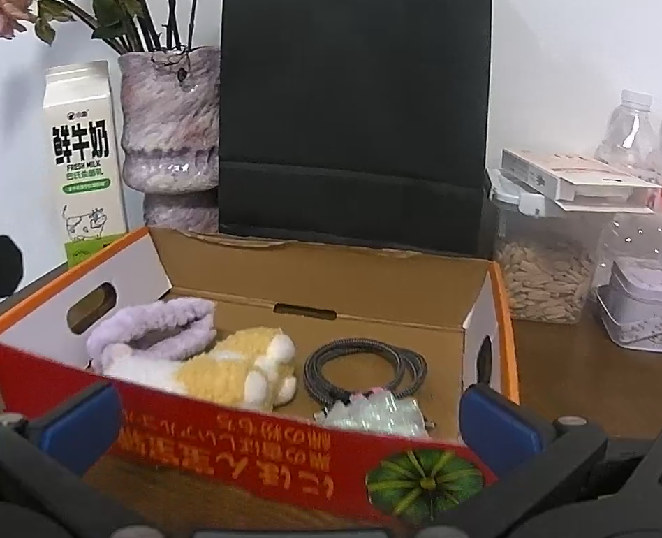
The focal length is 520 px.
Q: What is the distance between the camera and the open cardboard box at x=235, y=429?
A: 9.9 in
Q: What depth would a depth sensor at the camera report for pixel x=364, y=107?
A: 17.4 in
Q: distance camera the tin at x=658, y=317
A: 16.0 in
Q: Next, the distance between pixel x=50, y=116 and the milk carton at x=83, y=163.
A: 2.4 in
